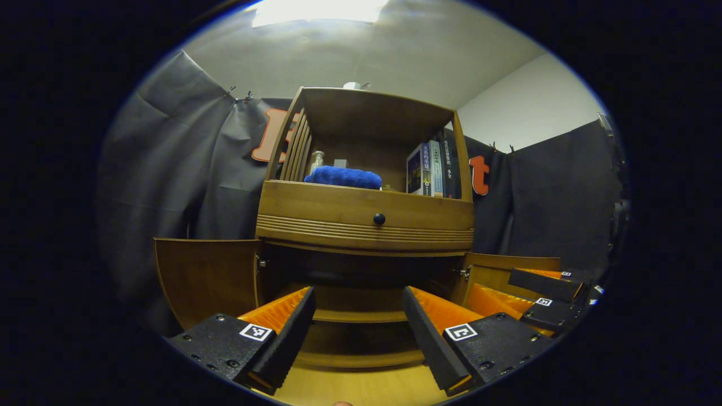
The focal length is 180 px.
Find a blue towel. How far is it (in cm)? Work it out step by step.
Location: (344, 177)
Endpoints: (311, 173), (381, 181)
Apparent span = √((381 - 311)² + (181 - 173)²) = 70 px
Physical span ≈ 16.9 cm
Distance = focal length · physical span / apparent span = 180 · 16.9 / 70 = 43.5 cm
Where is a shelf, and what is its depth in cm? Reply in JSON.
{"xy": [358, 316], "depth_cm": 37.7}
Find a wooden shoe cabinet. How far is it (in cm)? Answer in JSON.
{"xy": [364, 217], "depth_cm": 37.1}
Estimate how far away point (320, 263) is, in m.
0.64
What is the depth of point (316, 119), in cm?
66.8
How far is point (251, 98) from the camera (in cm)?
71.8
